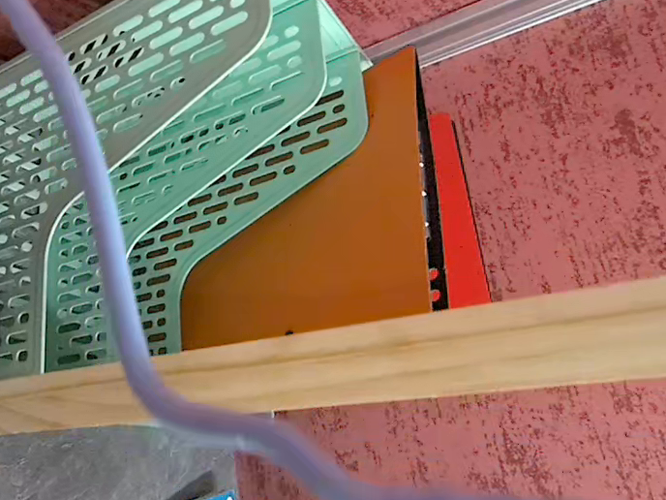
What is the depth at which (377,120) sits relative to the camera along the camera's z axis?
52.5cm

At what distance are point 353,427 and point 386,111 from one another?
39.2 centimetres

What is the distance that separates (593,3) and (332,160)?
35.2 centimetres

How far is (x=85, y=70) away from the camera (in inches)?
17.39

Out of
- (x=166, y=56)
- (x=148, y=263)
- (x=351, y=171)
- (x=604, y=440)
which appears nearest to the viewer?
(x=166, y=56)

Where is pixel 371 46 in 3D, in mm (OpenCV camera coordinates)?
(35, -215, 761)

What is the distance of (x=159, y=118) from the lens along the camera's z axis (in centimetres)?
40.0

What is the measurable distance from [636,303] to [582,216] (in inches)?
20.32

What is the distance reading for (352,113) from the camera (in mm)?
533

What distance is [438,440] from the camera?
75.4cm

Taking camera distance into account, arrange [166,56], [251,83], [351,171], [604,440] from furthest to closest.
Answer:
[604,440]
[351,171]
[251,83]
[166,56]

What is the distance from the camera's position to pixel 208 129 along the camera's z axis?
19.13 inches

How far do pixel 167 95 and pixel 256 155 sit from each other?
16.2 centimetres

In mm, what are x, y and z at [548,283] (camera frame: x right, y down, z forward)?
(198, 29, 725)

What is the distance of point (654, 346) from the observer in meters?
0.221

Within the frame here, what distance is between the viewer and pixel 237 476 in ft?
2.603

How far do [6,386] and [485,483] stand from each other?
21.41 inches

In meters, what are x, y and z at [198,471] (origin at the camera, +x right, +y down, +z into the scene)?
(-0.147, 0.220, 0.691)

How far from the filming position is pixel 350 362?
0.837ft

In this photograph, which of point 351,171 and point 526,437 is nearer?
point 351,171

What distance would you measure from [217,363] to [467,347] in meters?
0.099

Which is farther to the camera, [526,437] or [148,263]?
[526,437]

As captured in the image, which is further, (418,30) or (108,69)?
(418,30)
